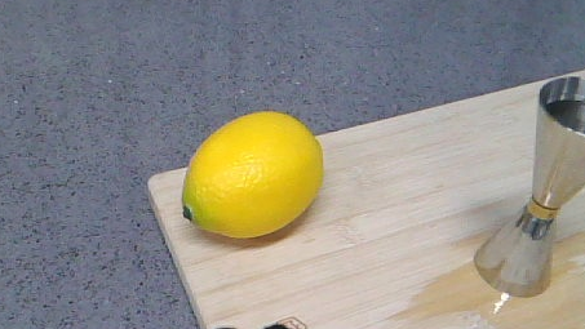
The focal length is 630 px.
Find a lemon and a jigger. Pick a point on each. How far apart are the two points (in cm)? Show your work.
Lemon: at (253, 173), depth ≈ 33.2 cm
Jigger: at (563, 185), depth ≈ 30.0 cm
Offset across the image ≈ 14.5 cm
Depth offset = 33.2 − 30.0 = 3.2 cm
Distance = √(offset across the image² + depth offset²) = √(14.5² + 3.2²) = 14.8 cm
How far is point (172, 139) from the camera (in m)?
0.460
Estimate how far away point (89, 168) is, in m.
0.436
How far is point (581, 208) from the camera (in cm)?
40.0
